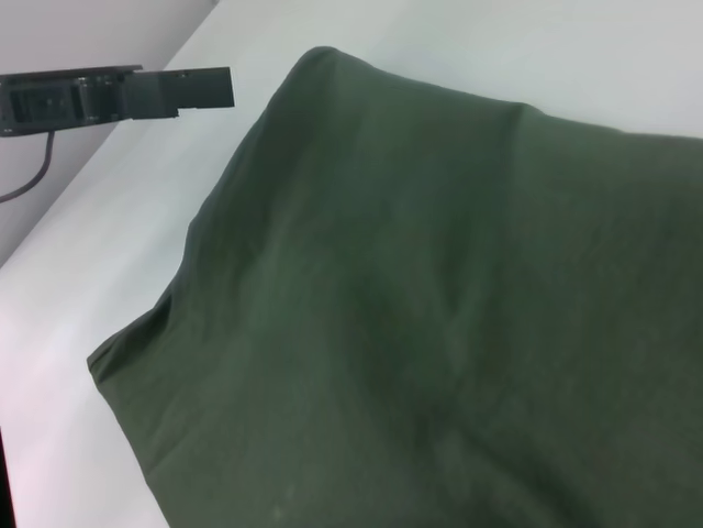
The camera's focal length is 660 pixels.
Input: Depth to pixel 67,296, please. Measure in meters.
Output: about 0.533 metres
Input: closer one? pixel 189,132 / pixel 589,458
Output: pixel 589,458
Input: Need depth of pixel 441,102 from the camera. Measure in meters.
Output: about 0.318 metres
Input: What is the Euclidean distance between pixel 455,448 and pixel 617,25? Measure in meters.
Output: about 0.206 metres
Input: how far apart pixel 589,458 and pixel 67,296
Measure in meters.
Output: about 0.453 metres
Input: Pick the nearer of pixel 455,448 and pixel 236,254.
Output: pixel 455,448
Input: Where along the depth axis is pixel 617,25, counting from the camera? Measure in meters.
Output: about 0.302 metres
